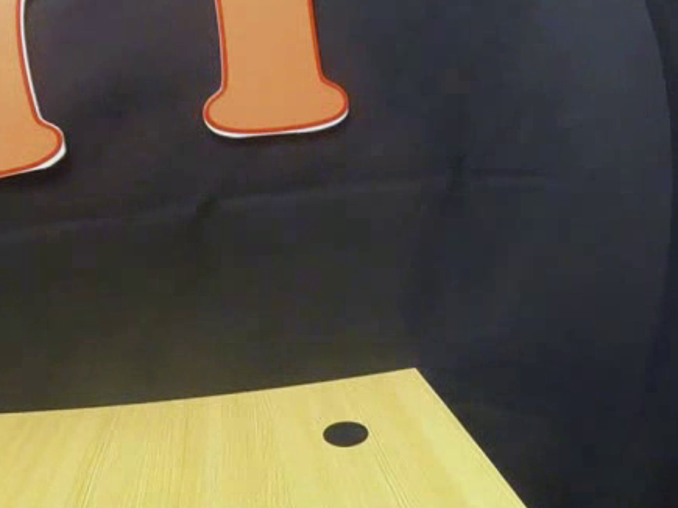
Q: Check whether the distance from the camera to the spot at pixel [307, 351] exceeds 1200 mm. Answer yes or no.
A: No.
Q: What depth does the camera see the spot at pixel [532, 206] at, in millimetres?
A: 641 mm.
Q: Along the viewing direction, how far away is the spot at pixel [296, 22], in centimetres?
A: 50.5 cm.
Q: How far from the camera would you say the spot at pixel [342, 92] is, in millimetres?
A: 544 mm.
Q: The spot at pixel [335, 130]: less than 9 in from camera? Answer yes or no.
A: No.
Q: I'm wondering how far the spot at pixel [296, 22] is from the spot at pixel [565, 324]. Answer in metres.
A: 0.588 m.
